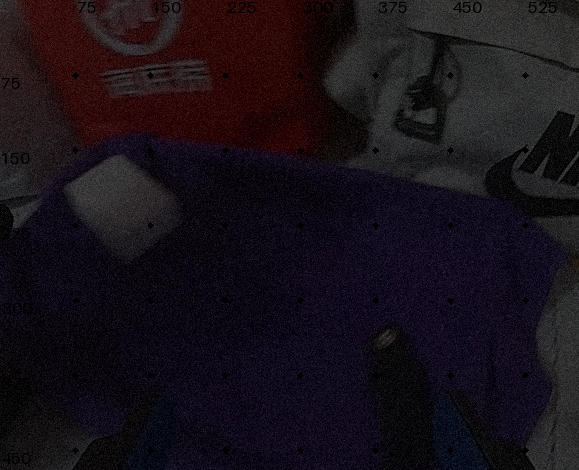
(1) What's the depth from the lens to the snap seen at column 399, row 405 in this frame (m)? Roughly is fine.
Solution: 0.20 m.
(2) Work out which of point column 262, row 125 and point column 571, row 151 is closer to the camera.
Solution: Point column 571, row 151.
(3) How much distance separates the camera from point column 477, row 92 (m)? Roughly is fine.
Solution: 0.24 m.
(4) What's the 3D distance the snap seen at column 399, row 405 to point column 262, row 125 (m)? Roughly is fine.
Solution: 0.22 m.
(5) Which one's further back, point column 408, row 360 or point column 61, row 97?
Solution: Point column 61, row 97.
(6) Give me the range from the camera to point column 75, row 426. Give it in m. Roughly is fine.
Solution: 0.23 m.
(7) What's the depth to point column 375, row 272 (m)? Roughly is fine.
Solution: 0.28 m.
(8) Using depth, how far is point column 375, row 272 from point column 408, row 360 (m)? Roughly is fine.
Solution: 0.07 m.
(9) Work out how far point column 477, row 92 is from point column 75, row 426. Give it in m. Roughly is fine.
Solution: 0.30 m.
